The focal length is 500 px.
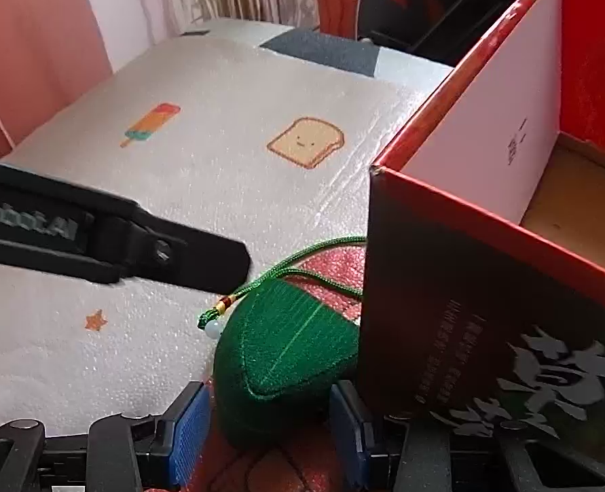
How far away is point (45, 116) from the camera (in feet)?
1.19

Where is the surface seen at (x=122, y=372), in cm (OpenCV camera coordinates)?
(-8.4, 5.9, 22.2)

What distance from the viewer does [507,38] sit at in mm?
164

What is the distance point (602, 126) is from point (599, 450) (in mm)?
224

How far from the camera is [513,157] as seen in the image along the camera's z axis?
8.11 inches

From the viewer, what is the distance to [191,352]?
228 mm

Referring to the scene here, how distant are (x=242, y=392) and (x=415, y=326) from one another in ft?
0.22

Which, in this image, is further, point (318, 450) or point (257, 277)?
point (257, 277)

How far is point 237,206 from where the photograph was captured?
0.940 ft

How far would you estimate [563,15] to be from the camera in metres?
0.24

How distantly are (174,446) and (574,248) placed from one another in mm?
234

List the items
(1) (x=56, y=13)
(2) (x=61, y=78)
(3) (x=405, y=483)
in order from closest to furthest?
1. (3) (x=405, y=483)
2. (1) (x=56, y=13)
3. (2) (x=61, y=78)

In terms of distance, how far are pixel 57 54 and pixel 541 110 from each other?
343mm

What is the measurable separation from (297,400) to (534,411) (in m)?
0.08

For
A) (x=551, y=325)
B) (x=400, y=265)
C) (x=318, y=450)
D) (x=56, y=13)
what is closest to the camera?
(x=551, y=325)

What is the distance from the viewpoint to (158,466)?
0.287 ft

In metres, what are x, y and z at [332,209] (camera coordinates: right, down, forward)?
(0.017, -0.020, 0.281)

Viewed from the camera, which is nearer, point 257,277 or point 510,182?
point 510,182

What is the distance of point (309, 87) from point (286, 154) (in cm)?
7.9

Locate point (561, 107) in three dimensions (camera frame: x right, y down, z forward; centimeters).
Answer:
(16.3, -8.8, 28.1)

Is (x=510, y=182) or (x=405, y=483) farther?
(x=510, y=182)

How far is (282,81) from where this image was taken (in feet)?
1.21

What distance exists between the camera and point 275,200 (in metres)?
0.29
